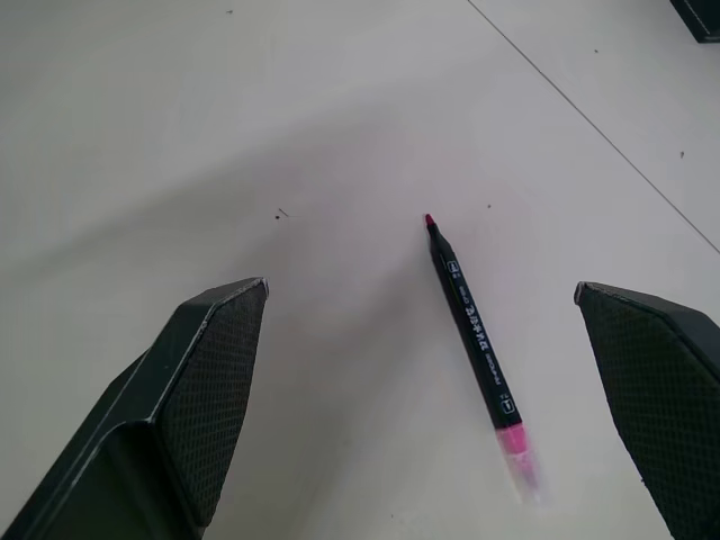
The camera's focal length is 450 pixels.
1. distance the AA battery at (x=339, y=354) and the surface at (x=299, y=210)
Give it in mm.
Can't see any AA battery
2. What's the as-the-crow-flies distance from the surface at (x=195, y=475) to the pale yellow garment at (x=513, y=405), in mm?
Not found
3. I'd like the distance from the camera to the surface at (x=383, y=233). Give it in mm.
228
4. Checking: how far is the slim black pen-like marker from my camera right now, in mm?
207
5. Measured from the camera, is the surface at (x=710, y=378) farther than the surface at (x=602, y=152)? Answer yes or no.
No
